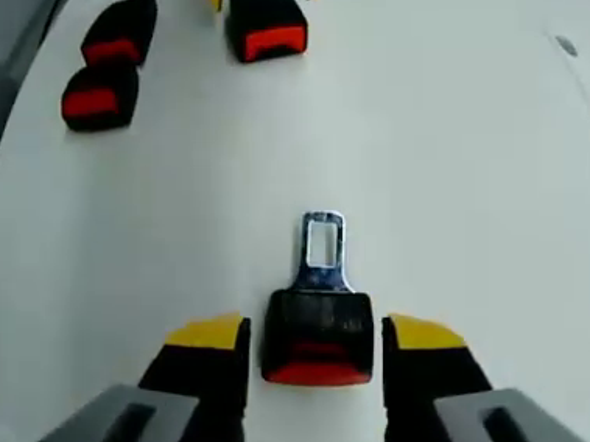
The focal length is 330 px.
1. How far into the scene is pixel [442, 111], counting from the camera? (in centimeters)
21.3 cm
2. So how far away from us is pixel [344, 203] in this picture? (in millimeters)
187 mm
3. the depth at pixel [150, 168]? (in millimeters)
186 mm
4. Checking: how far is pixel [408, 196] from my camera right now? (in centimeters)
19.1 cm
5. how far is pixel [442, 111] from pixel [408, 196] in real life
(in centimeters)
7.8 cm
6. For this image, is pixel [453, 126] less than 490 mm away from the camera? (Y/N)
Y
